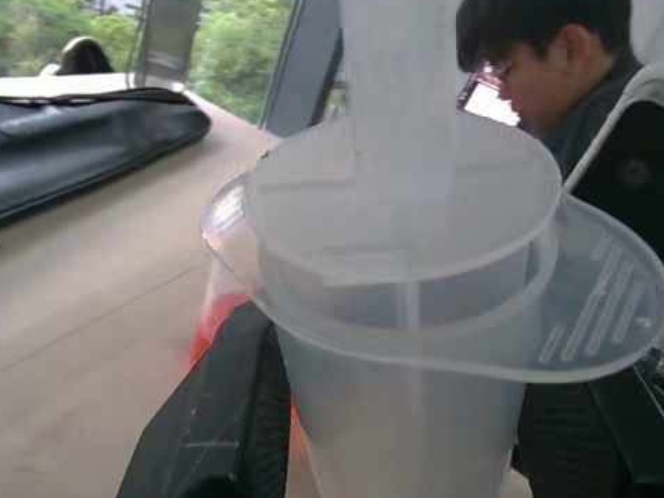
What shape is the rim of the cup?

The rim of the cup is round.

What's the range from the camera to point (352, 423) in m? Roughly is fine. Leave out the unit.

0.07

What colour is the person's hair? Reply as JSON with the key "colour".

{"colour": "black"}

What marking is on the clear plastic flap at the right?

Slanted parallel lines

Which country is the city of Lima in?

Peru

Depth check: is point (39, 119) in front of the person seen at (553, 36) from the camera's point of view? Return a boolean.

True

